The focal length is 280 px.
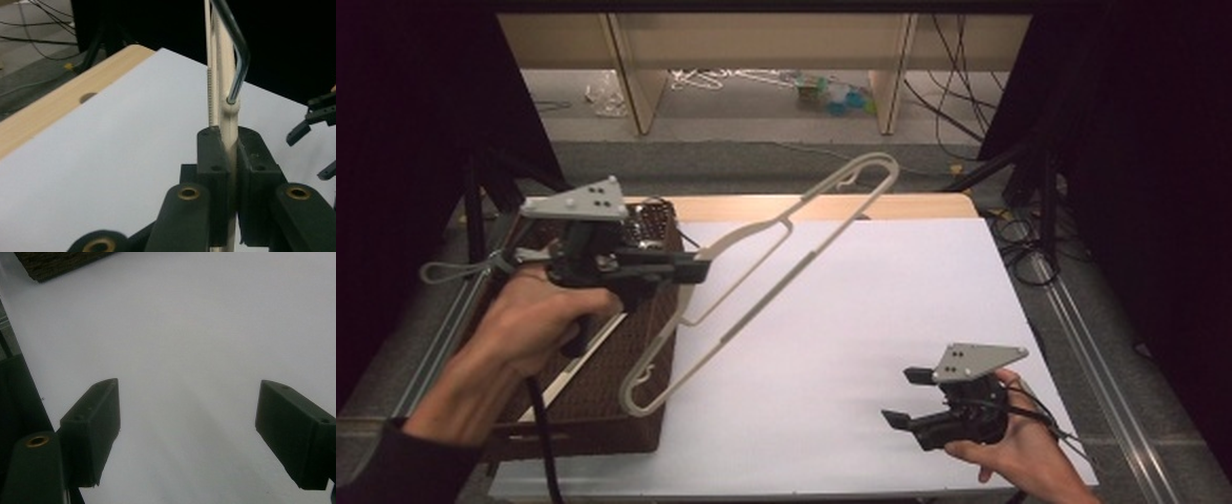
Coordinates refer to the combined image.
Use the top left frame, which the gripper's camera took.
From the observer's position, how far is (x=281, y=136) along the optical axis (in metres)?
0.522

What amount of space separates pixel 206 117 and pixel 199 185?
1.604ft

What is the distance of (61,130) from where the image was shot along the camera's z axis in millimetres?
521

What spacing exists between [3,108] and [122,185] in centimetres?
129.5

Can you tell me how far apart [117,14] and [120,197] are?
117.6 cm

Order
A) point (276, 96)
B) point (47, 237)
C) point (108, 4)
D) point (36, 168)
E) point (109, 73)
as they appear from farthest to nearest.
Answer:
point (108, 4)
point (109, 73)
point (276, 96)
point (36, 168)
point (47, 237)

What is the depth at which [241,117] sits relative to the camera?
55.6 cm

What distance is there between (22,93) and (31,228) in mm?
1348

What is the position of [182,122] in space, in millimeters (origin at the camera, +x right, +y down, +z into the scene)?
(30, -6, 545)

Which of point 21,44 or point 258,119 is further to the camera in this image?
point 21,44

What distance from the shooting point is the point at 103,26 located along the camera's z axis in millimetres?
1435

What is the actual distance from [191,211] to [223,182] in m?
0.017

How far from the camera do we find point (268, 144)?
507 mm

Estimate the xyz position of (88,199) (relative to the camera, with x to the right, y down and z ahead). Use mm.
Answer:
(-117, 110, 429)

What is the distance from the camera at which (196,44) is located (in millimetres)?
1205

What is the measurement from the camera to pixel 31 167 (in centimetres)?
46.5

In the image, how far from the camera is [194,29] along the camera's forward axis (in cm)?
117.4

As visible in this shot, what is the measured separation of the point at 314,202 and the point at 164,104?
0.519 metres

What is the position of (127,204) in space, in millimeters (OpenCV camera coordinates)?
(-59, 117, 423)

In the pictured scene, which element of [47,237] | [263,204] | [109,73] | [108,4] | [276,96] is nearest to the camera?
[263,204]

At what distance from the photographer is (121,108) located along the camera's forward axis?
0.564m

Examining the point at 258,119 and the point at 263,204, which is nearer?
the point at 263,204

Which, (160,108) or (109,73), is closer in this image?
(160,108)
